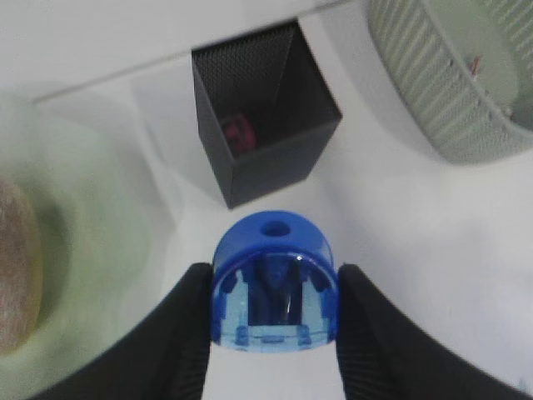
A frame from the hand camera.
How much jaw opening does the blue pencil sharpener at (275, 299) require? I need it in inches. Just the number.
1.2
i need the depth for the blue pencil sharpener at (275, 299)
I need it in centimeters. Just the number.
10.2
